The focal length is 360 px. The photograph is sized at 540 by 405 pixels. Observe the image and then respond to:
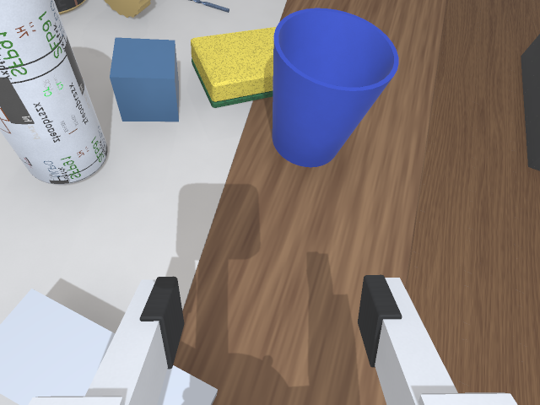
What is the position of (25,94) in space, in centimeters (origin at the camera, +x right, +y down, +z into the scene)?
(-12.1, -5.3, 18.0)

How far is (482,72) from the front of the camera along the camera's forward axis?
190.8 cm

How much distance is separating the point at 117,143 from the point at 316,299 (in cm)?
18.2

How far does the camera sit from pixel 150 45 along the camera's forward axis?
0.884ft

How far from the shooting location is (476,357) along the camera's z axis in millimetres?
1127

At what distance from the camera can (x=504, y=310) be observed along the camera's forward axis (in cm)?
122.1

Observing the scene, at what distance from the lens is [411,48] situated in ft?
1.29

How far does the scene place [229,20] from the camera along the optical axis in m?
0.37

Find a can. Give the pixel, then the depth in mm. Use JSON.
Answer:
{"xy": [45, 96], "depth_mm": 187}

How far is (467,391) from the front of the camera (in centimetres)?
107.0

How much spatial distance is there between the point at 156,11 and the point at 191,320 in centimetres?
30.4

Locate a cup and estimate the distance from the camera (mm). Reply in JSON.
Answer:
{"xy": [329, 59], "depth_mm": 273}

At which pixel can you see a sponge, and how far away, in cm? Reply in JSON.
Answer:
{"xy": [234, 66], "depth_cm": 29.6}

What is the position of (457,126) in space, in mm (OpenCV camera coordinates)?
(858, -349, 1666)

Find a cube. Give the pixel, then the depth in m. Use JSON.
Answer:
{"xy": [145, 79], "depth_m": 0.253}

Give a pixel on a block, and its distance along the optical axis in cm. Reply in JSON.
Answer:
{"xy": [68, 356], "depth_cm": 16.4}

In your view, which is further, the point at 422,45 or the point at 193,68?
the point at 422,45

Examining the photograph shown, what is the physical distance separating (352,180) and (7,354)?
0.775 feet

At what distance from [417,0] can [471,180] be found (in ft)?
4.11

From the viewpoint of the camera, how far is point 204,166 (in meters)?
0.27

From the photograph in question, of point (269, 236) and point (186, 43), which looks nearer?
point (269, 236)
